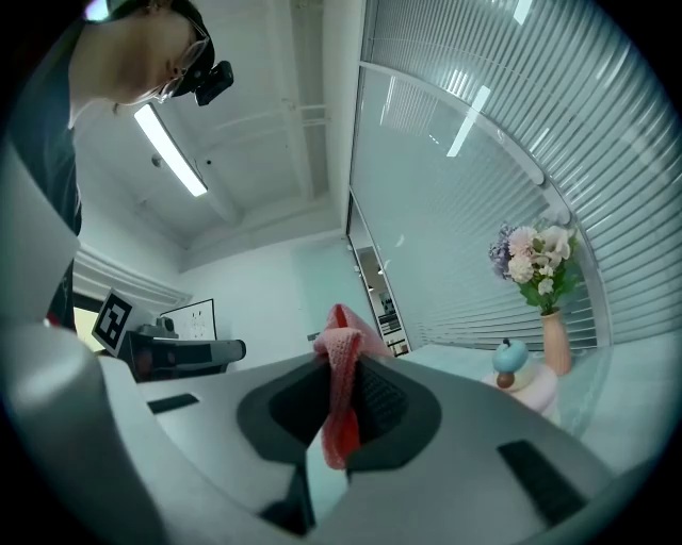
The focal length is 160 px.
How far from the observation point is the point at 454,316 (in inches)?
23.67

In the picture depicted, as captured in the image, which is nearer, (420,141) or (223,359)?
(223,359)

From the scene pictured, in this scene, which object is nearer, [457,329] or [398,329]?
[457,329]

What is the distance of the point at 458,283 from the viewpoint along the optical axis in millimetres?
544

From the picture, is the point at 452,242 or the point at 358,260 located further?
the point at 358,260

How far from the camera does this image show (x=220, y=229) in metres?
2.467

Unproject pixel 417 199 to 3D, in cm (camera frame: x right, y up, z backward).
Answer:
(34.1, 33.5, -65.8)

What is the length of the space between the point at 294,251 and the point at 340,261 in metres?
0.695

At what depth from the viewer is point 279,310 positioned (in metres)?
2.051

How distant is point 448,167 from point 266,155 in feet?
7.884

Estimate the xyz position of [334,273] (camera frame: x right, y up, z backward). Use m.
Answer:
(-0.118, -0.007, -2.204)

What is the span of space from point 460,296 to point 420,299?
12.41 inches

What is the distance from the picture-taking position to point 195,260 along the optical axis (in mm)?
2263

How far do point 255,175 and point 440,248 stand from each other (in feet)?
8.779

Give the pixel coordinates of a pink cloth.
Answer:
[341, 363]

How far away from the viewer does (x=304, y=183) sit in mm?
2352

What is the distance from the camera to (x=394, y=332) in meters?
2.575

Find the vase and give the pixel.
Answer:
[556, 345]

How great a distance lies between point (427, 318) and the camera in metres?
0.817

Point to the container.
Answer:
[522, 381]
